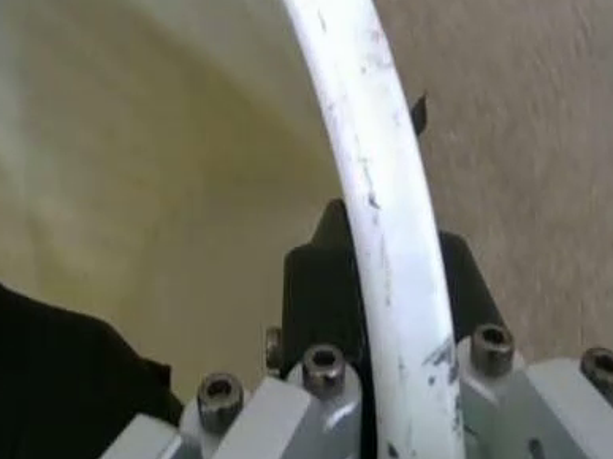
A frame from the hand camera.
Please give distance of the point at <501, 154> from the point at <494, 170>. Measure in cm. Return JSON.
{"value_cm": 0.9}
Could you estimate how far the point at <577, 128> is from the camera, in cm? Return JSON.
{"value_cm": 34.5}
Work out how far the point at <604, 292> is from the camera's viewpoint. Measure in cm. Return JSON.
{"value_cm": 33.9}
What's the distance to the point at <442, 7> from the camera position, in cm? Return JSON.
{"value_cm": 37.1}
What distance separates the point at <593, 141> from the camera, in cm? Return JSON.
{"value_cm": 34.2}
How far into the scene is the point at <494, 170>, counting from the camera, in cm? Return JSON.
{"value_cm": 36.1}
